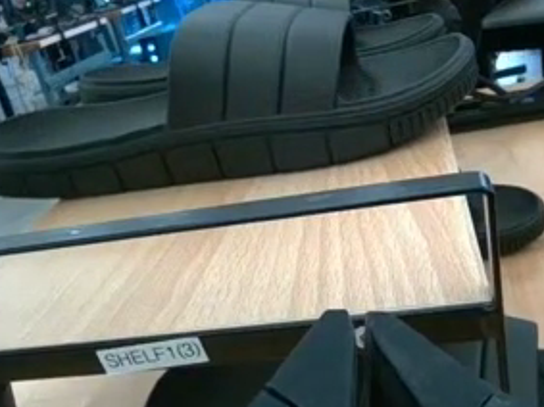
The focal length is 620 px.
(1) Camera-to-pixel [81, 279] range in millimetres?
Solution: 222
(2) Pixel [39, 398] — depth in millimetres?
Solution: 433
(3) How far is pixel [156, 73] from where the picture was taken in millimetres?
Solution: 425
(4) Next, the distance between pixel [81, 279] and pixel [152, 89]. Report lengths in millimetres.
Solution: 214
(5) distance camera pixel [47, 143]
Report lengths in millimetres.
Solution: 323
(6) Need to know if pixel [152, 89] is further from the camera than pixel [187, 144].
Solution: yes
